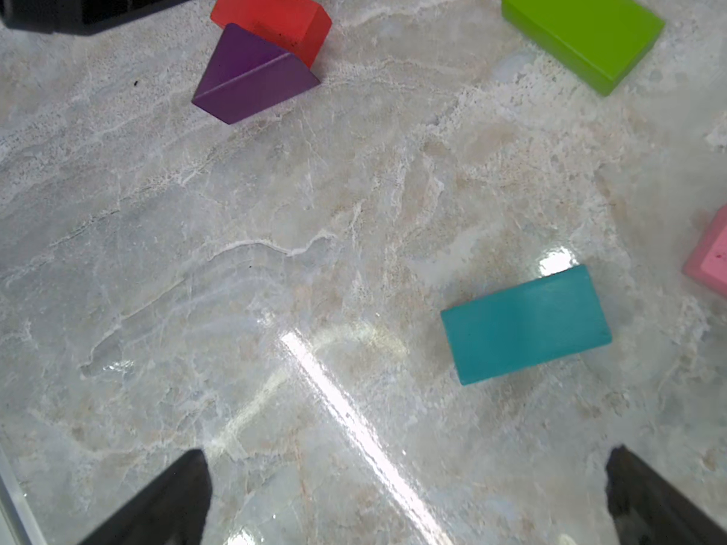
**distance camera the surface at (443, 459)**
18.0 centimetres

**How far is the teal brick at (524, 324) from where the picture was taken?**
15.7 centimetres

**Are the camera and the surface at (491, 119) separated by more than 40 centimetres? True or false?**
false

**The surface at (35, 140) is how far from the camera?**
28.4 centimetres

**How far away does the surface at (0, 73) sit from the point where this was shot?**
30.1 centimetres

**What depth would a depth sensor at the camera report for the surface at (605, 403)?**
15.8 centimetres

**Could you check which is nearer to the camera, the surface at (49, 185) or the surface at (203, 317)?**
the surface at (203, 317)

